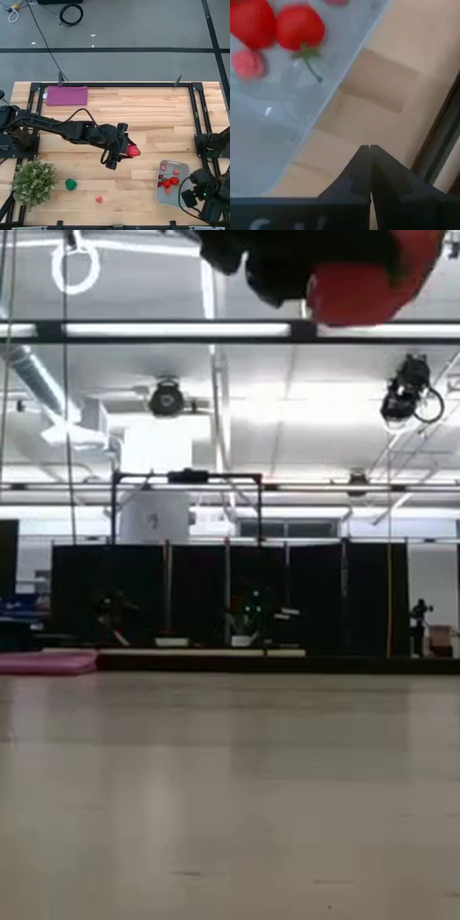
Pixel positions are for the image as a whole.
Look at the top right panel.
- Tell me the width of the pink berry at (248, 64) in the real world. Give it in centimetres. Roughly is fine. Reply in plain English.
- From the image, the width of the pink berry at (248, 64) is estimated at 3 centimeters.
